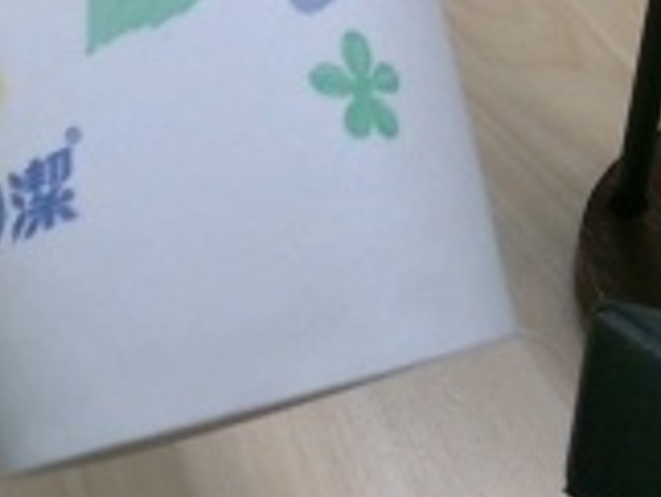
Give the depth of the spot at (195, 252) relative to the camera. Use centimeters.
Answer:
6.9
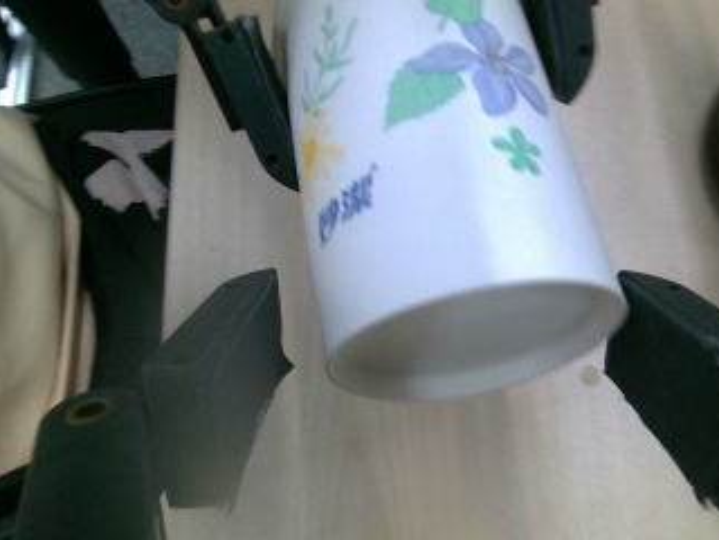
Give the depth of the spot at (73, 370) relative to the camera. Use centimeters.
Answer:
25.5
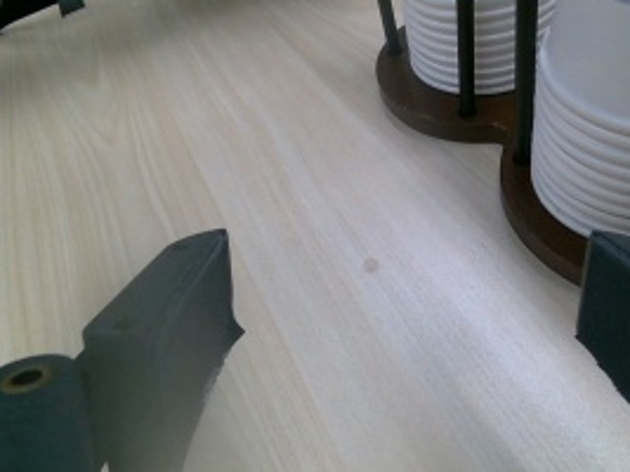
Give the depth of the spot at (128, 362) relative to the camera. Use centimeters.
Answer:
6.7
